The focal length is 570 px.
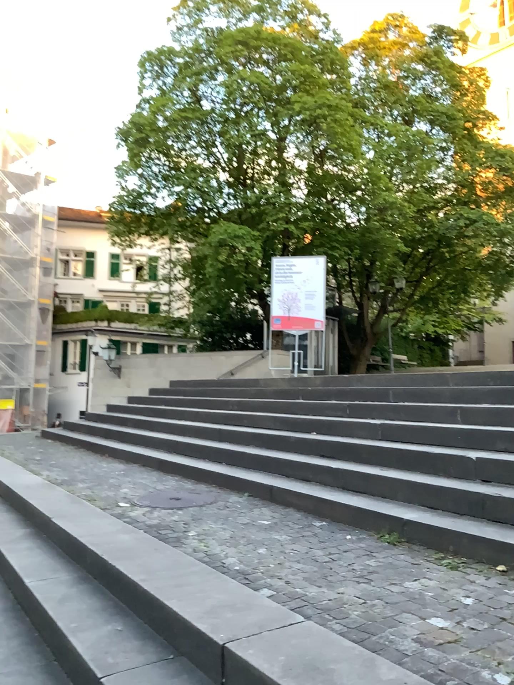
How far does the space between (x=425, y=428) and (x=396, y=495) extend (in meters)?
0.98

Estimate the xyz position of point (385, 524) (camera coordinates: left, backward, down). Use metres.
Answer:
(-0.76, -3.33, 1.11)

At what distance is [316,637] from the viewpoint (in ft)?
6.20

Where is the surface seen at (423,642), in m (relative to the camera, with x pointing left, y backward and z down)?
(-0.55, -1.88, 1.01)

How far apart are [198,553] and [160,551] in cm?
19

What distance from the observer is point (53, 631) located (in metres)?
2.45

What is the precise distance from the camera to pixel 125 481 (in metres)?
4.87

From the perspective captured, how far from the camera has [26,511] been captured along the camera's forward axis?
4293mm

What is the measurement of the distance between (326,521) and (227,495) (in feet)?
3.56

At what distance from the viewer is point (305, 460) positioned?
4.79 meters

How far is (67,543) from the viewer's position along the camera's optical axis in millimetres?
3521

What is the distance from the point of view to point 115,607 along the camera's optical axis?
253 cm

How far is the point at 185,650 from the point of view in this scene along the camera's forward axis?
201cm

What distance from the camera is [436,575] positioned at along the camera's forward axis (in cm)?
256

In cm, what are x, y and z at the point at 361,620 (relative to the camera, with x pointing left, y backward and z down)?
(-38, -206, 103)
